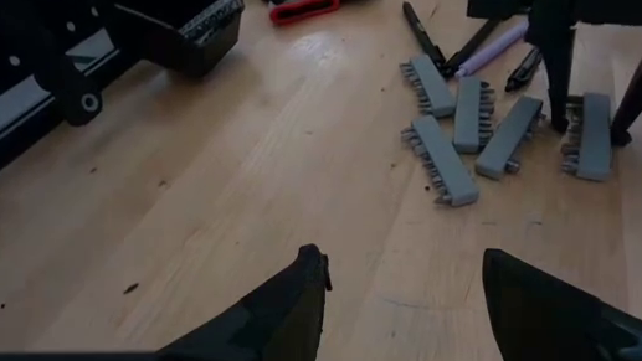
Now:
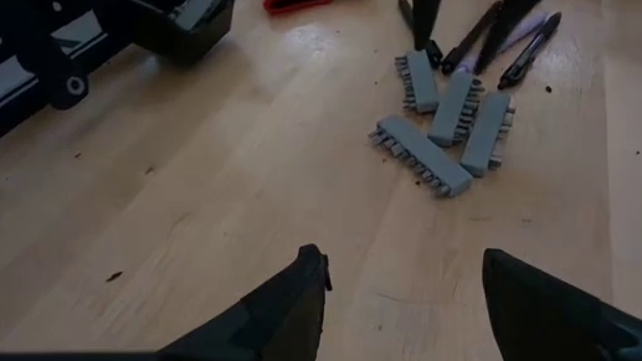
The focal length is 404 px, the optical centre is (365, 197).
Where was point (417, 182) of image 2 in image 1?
[427, 188]
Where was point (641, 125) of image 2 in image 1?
out of view
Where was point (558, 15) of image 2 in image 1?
hidden
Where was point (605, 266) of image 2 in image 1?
[619, 267]
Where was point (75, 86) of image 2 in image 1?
[89, 103]
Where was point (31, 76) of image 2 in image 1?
[48, 94]
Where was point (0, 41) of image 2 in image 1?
[18, 61]
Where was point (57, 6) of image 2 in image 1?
[71, 26]
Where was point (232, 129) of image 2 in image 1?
[242, 140]
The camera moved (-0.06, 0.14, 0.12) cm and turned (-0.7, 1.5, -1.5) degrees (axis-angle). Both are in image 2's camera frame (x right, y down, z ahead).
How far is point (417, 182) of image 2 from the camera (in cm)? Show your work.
Same point in image 1: (427, 188)
Lens distortion: small
With the camera's turn undone = (427, 188) rotated by (0.7, -1.5, 1.5) degrees = (417, 185)
Parallax in y = 185 - 182 = 3 px, too small to triangulate
Estimated depth ≈ 26.7 cm
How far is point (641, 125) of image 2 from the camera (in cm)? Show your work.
Same point in image 1: out of view, so can't triangulate
Estimated depth ≈ 28.4 cm
